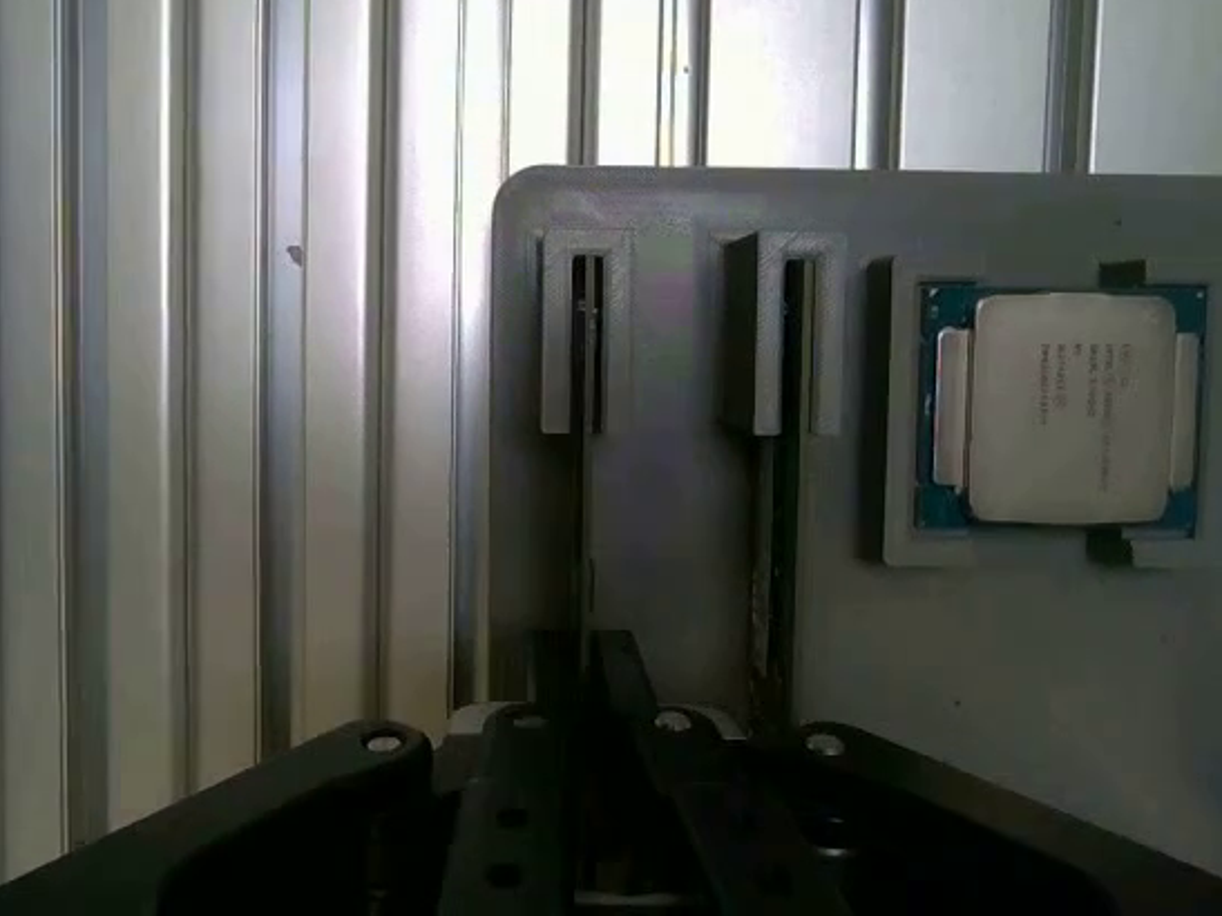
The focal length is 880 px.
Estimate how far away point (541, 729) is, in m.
0.108
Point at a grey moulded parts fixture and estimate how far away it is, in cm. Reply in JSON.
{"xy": [693, 514], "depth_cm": 17.2}
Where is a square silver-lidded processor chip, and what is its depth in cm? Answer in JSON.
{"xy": [1064, 407], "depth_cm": 15.8}
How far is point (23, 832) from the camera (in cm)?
18.2
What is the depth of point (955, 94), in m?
0.177
